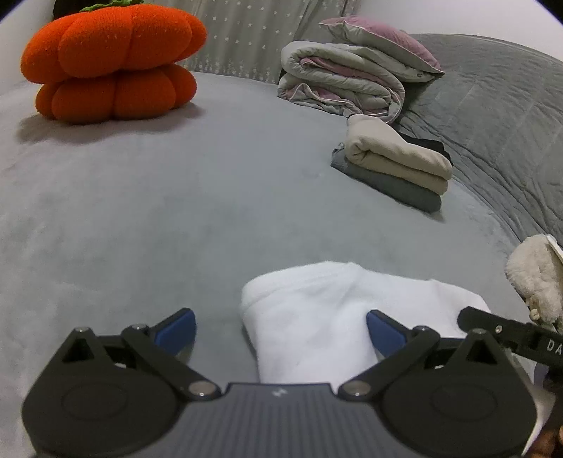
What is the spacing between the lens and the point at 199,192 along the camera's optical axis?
0.25m

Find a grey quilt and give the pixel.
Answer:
(493,105)

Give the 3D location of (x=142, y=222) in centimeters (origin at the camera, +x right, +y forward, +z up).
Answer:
(-11.2, 19.3, 0.7)

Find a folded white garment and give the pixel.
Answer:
[317, 317]

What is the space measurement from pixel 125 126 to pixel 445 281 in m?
0.50

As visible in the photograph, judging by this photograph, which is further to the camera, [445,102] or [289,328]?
[445,102]

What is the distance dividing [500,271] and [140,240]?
0.49 metres

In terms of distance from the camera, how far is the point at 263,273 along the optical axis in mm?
185

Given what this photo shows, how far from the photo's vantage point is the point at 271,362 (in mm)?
116

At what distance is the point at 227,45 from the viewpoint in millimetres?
1578

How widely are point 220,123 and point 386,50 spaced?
783 mm

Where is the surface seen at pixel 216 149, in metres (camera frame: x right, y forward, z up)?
(-0.089, 0.347, 0.110)

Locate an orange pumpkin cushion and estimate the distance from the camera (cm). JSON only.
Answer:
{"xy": [112, 66], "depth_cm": 27.9}

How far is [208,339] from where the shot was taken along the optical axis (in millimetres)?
135

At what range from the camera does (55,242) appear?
14.7 cm

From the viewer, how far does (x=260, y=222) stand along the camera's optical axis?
0.24 m

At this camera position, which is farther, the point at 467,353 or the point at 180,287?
the point at 180,287

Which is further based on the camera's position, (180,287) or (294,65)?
(294,65)

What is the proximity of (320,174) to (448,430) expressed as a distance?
35.7cm

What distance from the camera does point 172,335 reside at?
0.10 metres
